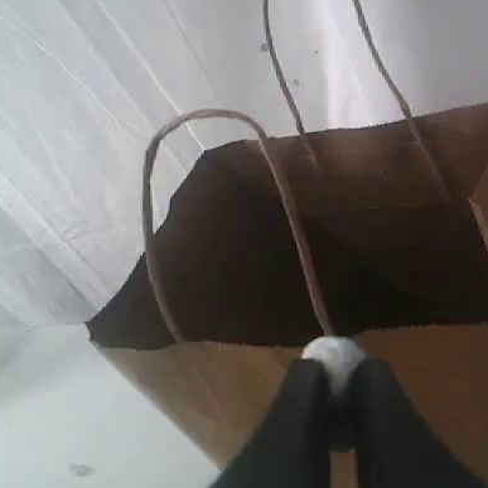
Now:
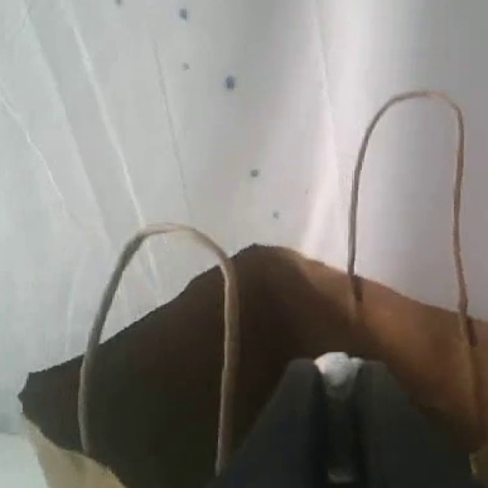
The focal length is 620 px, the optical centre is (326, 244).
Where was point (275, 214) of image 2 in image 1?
[295, 82]
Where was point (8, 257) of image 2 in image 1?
[90, 177]
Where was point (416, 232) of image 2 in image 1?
[428, 64]
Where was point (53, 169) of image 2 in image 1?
[95, 89]
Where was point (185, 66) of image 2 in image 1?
out of view
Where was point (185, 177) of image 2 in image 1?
[205, 66]
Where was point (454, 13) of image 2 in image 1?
out of view
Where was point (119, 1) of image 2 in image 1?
out of view
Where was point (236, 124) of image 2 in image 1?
[231, 2]
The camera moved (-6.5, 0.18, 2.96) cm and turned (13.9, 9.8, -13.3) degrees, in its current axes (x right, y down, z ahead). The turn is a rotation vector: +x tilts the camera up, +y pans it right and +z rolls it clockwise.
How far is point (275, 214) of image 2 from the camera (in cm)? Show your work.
In image 1: (295, 82)
Lens distortion: small
With the camera's turn undone = (295, 82) rotated by (-13.9, -9.8, 13.3) degrees = (211, 218)
Parallax in x = 211 − 275 = -64 px
Pixels from centre = 211 − 326 = -115 px
Depth = (focal length × move right − pixels from centre × move ahead) ÷ parallax = (620 × (-6.5) − (-115) × 2.96) ÷ (-64) = (-4030 − (-340.4)) ÷ (-64) = -3689.6 ÷ (-64) = 57.6 cm
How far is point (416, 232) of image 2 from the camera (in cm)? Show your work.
In image 1: (428, 64)
Lens distortion: small
With the camera's turn undone = (428, 64) rotated by (-13.9, -9.8, 13.3) degrees = (339, 234)
Parallax in x = 339 − 416 = -77 px
Pixels from centre = 339 − 326 = 13 px
Depth = (focal length × move right − pixels from centre × move ahead) ÷ parallax = (620 × (-6.5) − 13 × 2.96) ÷ (-77) = (-4030 − 38.48) ÷ (-77) = -4068.48 ÷ (-77) = 52.8 cm
